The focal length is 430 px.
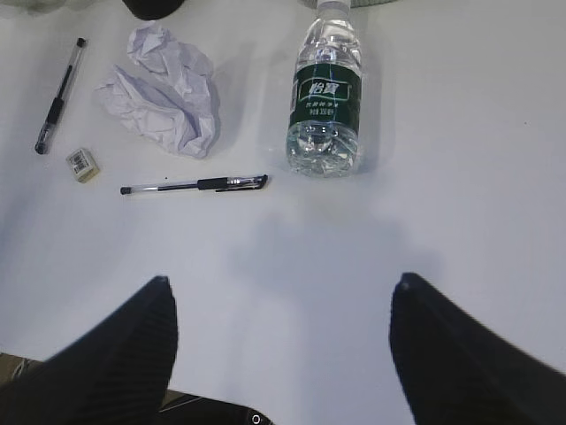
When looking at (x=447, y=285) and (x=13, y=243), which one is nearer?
(x=447, y=285)

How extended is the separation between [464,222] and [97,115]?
1.291 ft

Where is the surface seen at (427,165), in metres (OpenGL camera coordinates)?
(0.122, 0.026, -0.374)

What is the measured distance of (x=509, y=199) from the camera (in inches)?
13.66

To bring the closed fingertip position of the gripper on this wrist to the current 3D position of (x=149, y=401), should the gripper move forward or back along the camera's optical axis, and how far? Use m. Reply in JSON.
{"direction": "back", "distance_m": 0.022}

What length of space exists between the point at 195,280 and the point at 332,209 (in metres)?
0.139

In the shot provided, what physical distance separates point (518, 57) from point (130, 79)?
35.6 centimetres

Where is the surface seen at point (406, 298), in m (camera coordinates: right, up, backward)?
(0.029, -0.025, -0.104)

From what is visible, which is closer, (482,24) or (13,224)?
(482,24)

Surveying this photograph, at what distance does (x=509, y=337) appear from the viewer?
315 millimetres

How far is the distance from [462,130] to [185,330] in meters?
0.296

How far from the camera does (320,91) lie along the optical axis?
35.6 cm

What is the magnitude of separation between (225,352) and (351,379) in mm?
105

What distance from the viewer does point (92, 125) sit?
48.3 cm

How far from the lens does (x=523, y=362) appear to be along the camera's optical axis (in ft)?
0.250

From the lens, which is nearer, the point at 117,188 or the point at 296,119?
the point at 296,119

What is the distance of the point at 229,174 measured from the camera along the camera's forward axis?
1.376 ft

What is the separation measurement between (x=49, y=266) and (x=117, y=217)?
0.083 meters

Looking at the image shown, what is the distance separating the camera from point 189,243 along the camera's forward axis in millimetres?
405

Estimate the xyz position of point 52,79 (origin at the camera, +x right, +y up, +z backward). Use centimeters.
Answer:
(-27.7, 13.9, -52.2)

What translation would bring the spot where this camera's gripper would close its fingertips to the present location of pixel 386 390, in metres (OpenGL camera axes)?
(0.076, -0.118, -0.202)

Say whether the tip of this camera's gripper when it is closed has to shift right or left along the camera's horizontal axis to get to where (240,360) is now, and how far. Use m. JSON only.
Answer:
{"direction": "left", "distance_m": 0.035}

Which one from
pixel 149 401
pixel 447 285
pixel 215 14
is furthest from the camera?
pixel 215 14

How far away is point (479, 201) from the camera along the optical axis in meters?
0.352

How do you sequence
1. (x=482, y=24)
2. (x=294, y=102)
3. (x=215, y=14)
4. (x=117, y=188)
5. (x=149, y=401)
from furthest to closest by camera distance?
(x=215, y=14)
(x=117, y=188)
(x=482, y=24)
(x=294, y=102)
(x=149, y=401)

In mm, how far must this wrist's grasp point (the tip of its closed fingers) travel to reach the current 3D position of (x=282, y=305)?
252

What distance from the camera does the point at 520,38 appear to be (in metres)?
0.390
